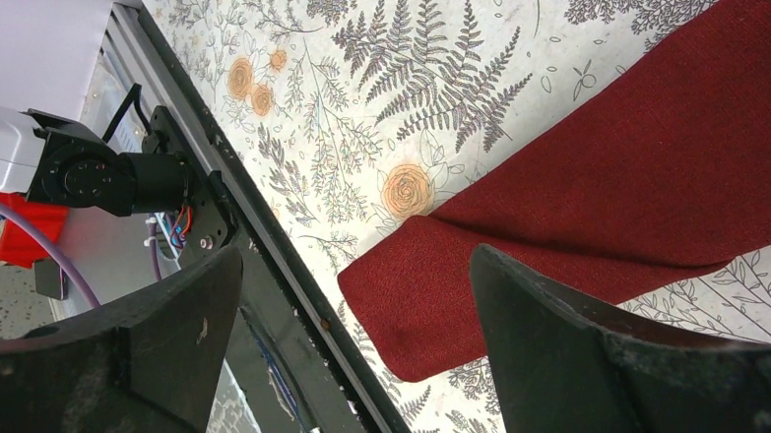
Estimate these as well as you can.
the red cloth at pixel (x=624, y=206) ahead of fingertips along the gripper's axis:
3.9 centimetres
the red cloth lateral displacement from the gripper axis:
right 12.1 centimetres
